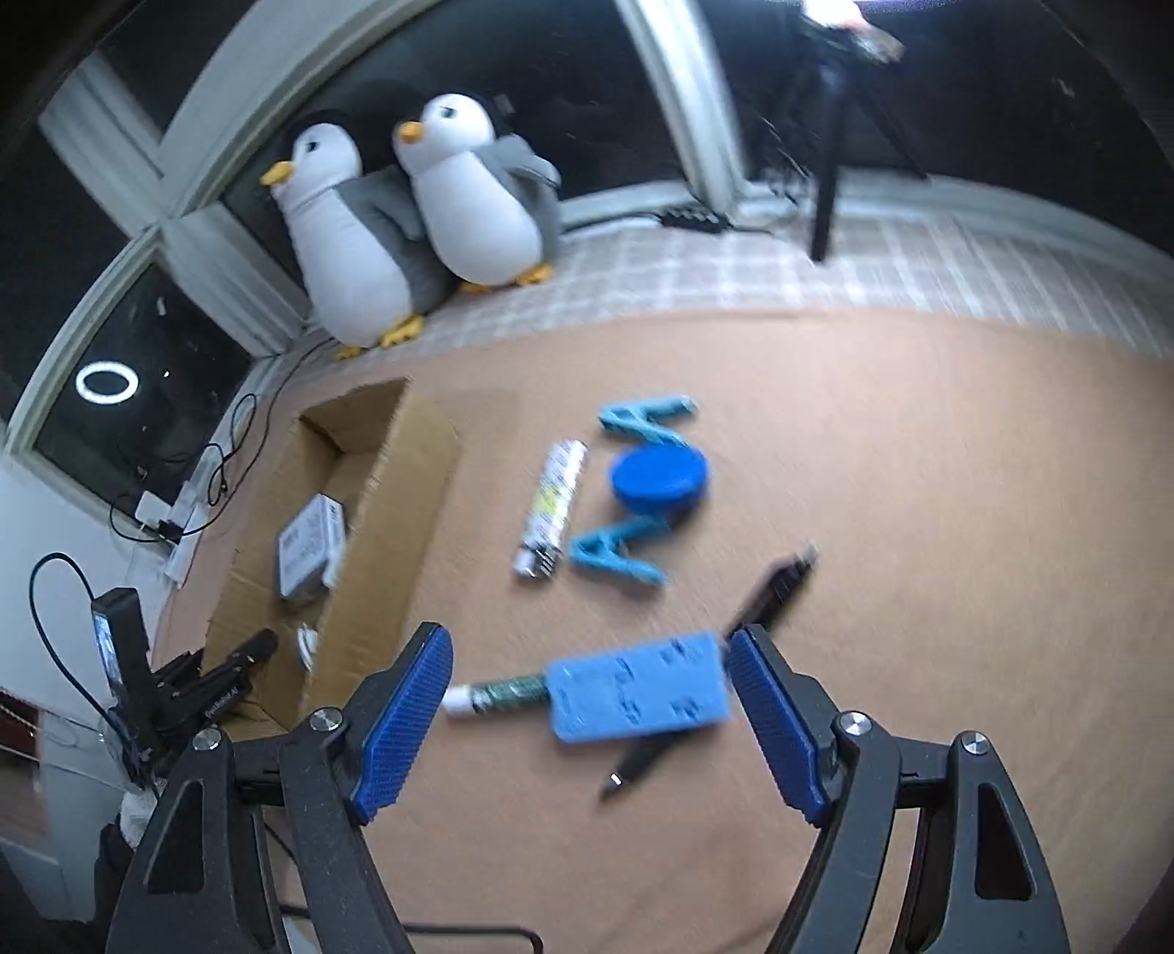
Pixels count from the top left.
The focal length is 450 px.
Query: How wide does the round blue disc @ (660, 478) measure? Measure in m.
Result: Around 0.048 m, I'd say.
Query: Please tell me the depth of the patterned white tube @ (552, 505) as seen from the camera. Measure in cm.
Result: The camera is 24.7 cm from the patterned white tube @ (552, 505).
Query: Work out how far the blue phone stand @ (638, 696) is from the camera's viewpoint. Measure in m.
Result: I'd say 0.176 m.
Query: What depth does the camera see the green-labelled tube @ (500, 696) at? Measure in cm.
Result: Somewhere near 20.3 cm.
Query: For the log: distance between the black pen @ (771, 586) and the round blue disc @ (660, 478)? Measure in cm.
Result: ~7.2 cm
